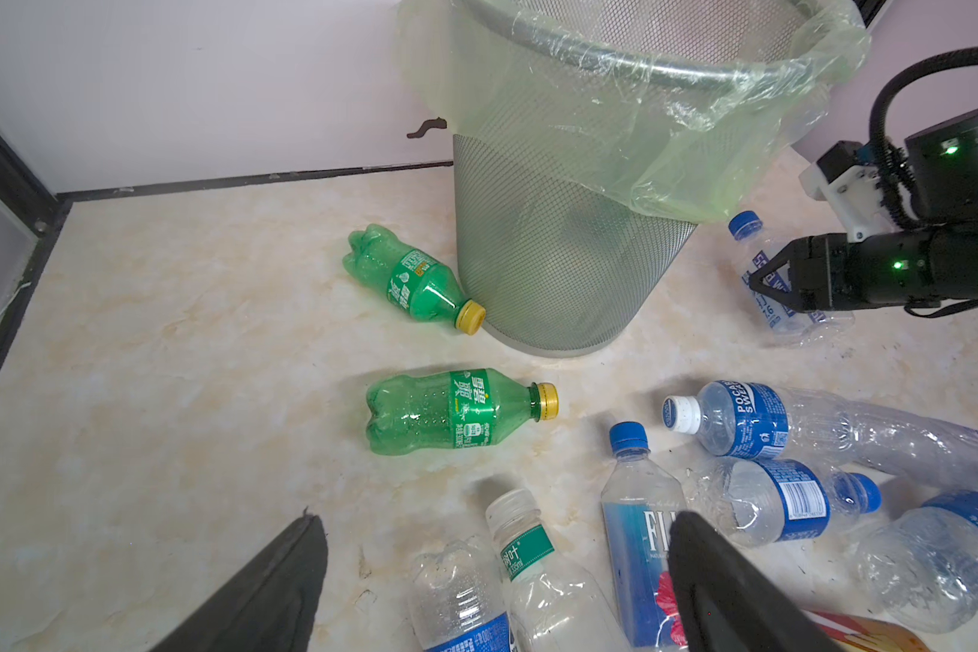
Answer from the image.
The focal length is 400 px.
Distance of the green yellow-capped bottle seen at (452, 410) from the lens (centimetres)? Digits only.
31.8
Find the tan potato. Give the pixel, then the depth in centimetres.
No tan potato in this image
Find the bin and give the pixel.
(565, 266)
